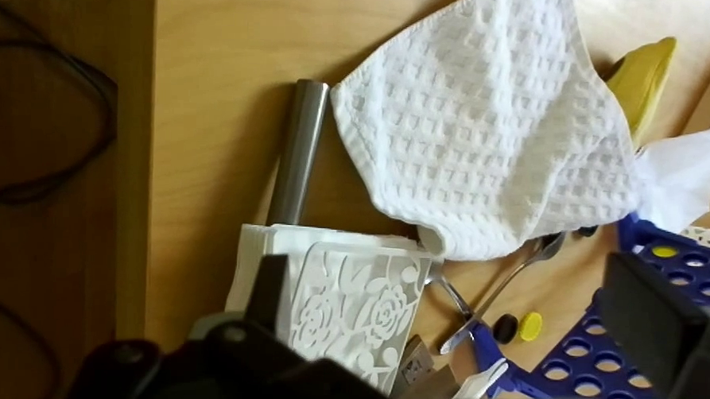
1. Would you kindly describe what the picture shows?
A wooden surface holds a white waffle-textured cloth, a metal cylinder, a white holder with a floral design, a spoon, a blue perforated item and other small objects, with dark gripper parts at the edges.
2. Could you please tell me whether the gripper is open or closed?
It looks open.
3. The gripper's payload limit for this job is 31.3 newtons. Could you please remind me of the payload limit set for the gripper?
The payload limit is 31.3 newtons.
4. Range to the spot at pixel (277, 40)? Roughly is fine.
0.36 m
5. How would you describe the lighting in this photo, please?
The lighting is uneven, with bright areas toward the upper right and a dark strip along the left side.
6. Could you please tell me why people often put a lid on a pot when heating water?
A lid traps heat and steam, so the water boils faster and uses less energy.
